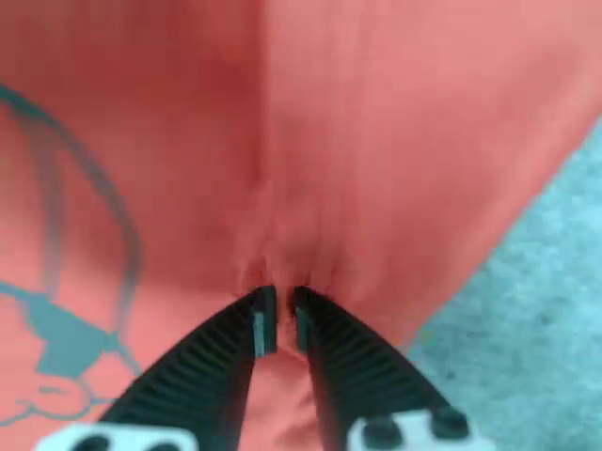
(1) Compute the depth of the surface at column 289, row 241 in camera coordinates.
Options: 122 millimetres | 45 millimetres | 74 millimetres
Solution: 122 millimetres
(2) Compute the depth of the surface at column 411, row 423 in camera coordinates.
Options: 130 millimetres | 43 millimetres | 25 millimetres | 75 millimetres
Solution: 75 millimetres
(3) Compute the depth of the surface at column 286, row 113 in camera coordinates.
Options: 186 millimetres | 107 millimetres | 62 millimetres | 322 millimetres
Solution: 107 millimetres
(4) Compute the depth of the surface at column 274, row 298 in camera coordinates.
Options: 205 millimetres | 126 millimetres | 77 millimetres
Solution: 126 millimetres
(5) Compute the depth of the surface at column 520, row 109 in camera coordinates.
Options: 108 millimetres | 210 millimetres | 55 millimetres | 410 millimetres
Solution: 108 millimetres
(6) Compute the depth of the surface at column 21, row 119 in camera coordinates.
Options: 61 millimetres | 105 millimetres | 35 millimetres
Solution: 105 millimetres
